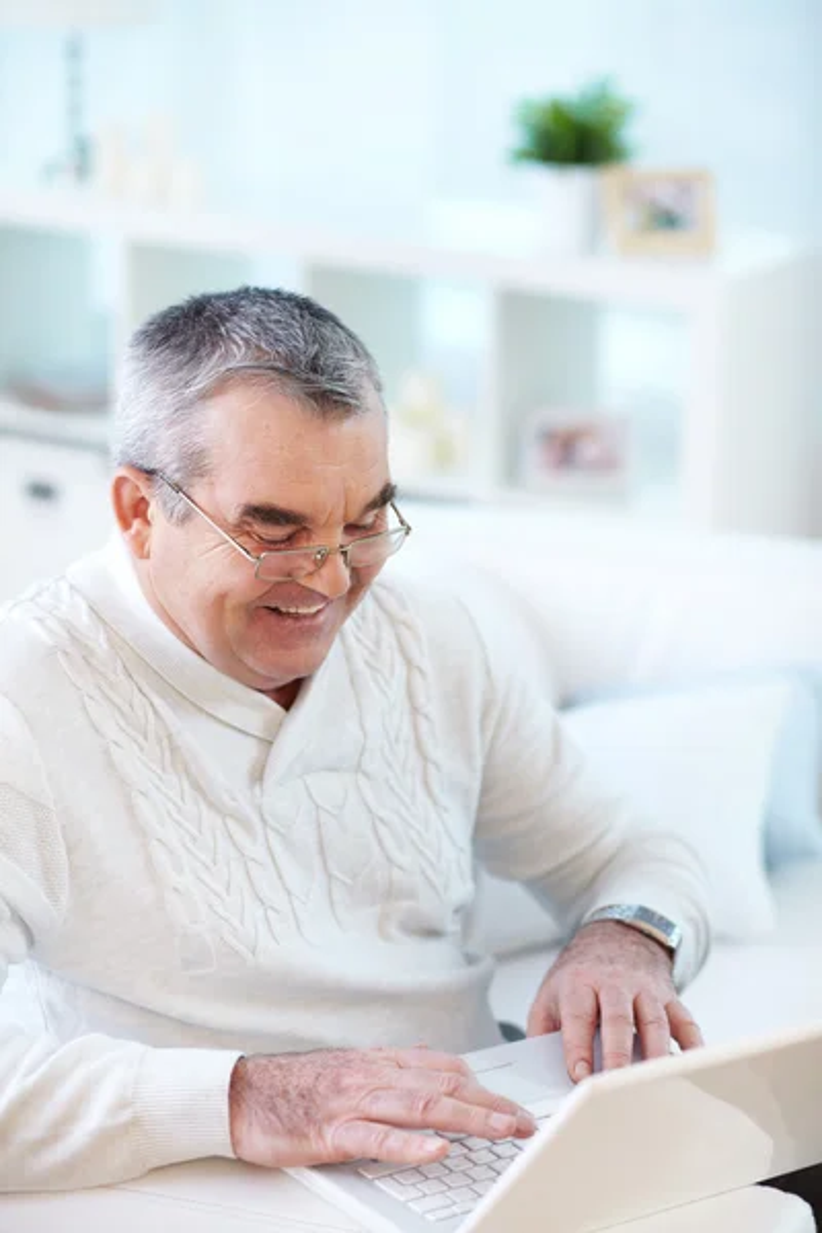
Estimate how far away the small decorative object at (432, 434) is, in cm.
362.9
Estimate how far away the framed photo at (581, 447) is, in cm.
351.0
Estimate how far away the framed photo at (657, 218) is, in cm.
329.1
